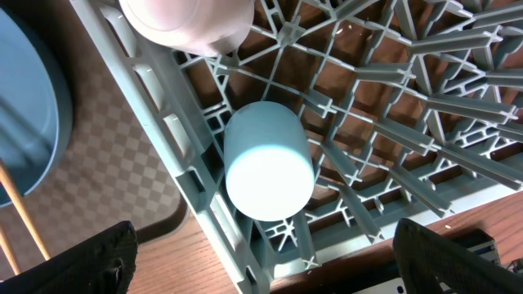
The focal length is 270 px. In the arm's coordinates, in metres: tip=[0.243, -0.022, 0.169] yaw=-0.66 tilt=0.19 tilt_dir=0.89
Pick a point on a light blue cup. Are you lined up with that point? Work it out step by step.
Light blue cup: at (270, 174)
Going straight down, the gripper lands at: (259, 173)
Gap right in the picture ≈ 0.007 m
Gap up in the picture ≈ -0.001 m
Picture right, in the arm's axes = (cos(yaw), sin(yaw)) = (cos(-0.66), sin(-0.66)) = (0.790, -0.613)
Picture up, in the arm's axes = (-sin(yaw), cos(yaw)) = (0.613, 0.790)
Move = gap right * picture right + gap up * picture up = 0.007 * (0.790, -0.613) + (-0.001) * (0.613, 0.790) = (0.005, -0.005) m
New position = tip + move = (0.243, -0.022) + (0.005, -0.005) = (0.248, -0.027) m
Length of the move = sqrt(0.005^2 + (-0.005)^2) = 0.007 m
Lined up (within 0.02 m)? 0.007 < 0.02, so yes
